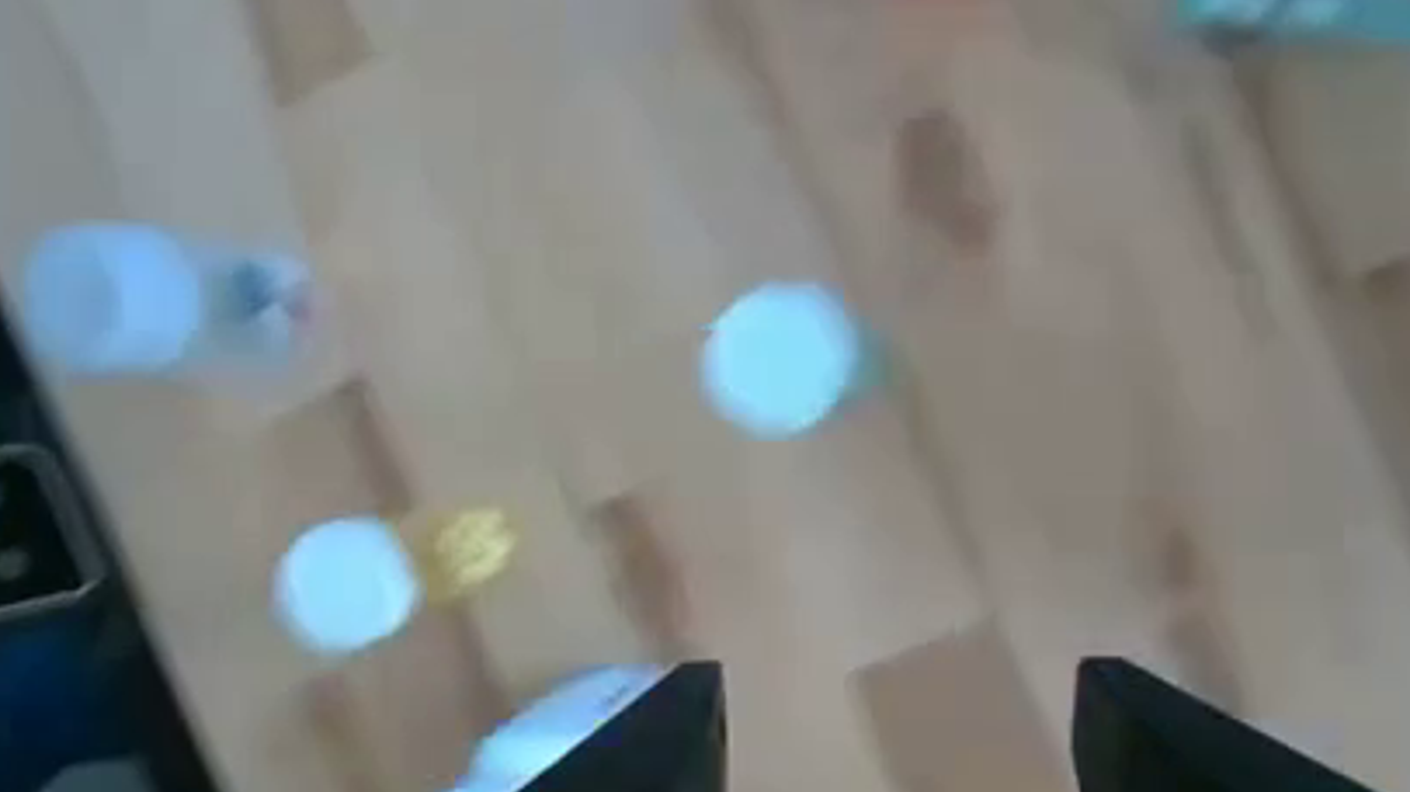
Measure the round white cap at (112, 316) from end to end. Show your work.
Real size ~ 3.2 cm
Edge pixels: (112, 224), (112, 373)
Apparent size = 373 - 224 = 149 px
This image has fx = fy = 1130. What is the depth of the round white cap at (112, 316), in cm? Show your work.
Distance from the camera = focal length * real size / apparent size = 1130 * 3.2 / 149 = 24.3 cm
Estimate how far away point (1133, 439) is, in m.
0.26
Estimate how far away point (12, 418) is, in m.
0.31
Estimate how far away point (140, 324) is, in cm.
24.0
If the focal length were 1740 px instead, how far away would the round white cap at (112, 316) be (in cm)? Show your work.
Distance from the camera = focal length * real size / apparent size = 1740 * 3.2 / 149 = 37.4 cm
